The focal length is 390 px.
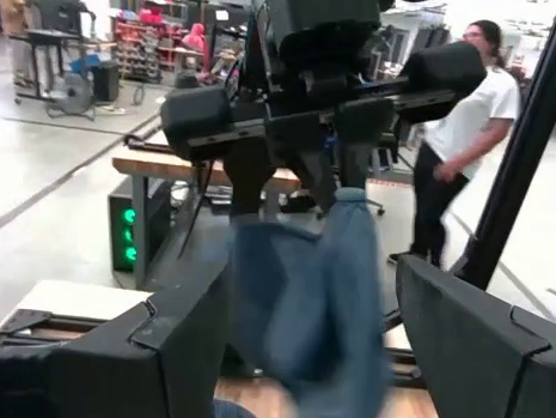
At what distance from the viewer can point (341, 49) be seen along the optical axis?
21.4cm

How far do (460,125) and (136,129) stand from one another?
3.906m

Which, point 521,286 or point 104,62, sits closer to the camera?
point 521,286

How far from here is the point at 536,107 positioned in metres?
0.471

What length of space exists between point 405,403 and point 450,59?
0.596 m

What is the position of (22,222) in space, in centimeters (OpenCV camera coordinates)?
(-169.0, 8.7, 255.9)

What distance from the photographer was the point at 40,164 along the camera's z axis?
3.434 m

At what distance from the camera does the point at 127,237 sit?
212.5 cm

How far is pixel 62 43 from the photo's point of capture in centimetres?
502.0

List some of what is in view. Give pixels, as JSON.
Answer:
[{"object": "person", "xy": [470, 107]}, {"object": "hat", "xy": [309, 292]}]

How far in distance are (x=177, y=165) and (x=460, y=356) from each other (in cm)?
157.9

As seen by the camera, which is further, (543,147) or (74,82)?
(74,82)

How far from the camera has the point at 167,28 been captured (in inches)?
219.24

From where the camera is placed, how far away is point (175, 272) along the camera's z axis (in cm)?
208.9

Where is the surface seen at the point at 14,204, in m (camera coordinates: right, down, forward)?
(-1.869, -0.034, 2.752)

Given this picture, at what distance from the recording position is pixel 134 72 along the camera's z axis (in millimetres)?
5816

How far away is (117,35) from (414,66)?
20.584 ft

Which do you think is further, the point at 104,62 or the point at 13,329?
the point at 104,62
